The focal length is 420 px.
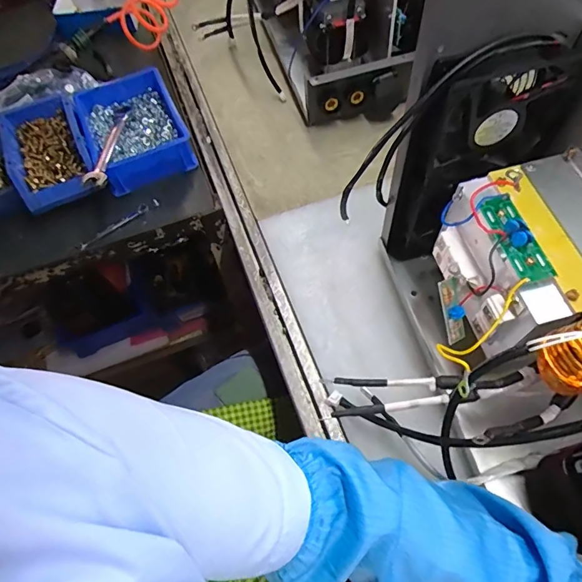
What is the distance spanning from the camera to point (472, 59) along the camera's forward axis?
1.163ft

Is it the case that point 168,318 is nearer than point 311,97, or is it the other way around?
point 311,97

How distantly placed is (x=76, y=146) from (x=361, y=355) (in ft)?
1.782

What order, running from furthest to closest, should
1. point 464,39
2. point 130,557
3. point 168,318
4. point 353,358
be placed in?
point 168,318 → point 353,358 → point 464,39 → point 130,557

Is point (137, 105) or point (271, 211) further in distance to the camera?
point (137, 105)

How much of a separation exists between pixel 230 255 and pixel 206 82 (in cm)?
37.1

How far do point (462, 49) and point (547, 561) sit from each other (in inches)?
16.25

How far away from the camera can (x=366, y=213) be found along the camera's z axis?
2.077 feet

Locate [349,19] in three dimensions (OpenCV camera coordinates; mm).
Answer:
(94, -439, 684)

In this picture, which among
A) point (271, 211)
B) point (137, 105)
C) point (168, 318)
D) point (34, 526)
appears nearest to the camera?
point (34, 526)

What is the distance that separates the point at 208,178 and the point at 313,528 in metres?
0.550

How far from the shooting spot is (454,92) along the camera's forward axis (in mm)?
356

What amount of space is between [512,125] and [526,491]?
373 millimetres

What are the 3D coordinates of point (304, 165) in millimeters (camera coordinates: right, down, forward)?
(22, -202, 682)

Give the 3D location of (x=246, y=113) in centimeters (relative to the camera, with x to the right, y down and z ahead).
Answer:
(-8.1, -32.5, 77.3)

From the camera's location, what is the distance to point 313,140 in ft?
2.353

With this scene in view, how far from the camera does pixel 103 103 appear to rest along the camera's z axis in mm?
740

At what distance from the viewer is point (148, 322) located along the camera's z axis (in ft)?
3.230

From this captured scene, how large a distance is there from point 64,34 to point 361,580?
41.61 inches

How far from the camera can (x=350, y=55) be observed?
2.448ft

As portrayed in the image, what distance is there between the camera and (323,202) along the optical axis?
65.6 cm

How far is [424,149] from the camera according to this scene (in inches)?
16.40

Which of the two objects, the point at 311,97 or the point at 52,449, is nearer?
the point at 52,449
